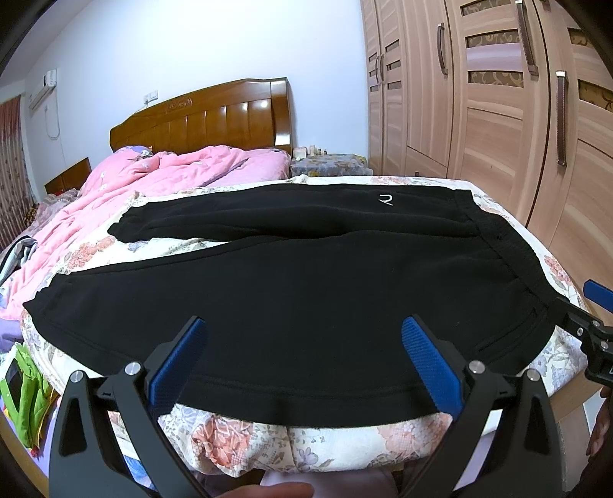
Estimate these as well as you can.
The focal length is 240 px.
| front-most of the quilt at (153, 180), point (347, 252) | point (347, 252) |
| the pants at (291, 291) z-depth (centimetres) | 25.7 |
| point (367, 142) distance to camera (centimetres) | 171.0 |
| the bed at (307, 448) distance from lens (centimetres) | 13.5 |
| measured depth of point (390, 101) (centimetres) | 108.3 |
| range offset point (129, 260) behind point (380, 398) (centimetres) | 19.8 |
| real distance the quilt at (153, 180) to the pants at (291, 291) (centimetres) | 112.7 |
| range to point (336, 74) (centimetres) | 140.0 |
